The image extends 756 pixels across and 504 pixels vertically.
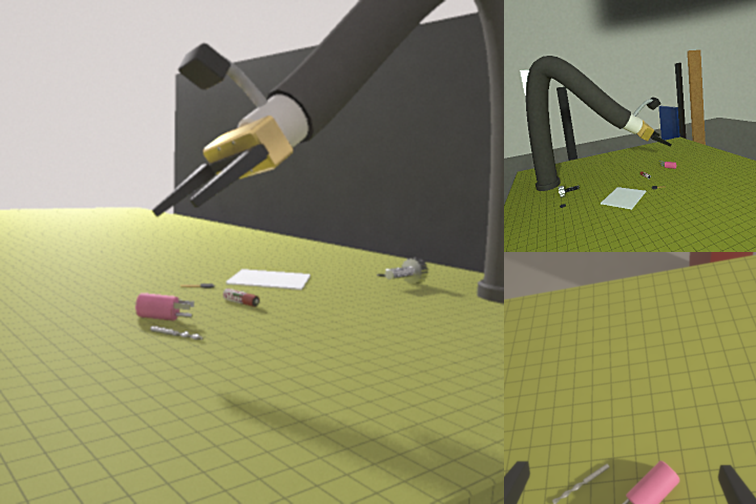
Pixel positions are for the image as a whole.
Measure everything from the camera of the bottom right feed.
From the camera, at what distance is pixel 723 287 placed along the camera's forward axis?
37.6 cm

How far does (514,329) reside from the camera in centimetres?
39.9

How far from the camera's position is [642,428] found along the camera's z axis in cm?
28.2

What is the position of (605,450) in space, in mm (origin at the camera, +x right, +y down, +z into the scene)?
(-25, 72, 275)

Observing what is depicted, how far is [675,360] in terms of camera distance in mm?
322

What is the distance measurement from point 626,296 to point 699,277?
0.351ft

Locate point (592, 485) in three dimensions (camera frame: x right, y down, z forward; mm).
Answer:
(-35, 102, 257)

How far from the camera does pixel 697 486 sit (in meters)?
0.241

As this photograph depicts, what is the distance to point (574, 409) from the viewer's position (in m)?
0.308

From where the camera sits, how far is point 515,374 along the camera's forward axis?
35.1cm

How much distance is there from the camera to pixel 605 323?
1.230 ft
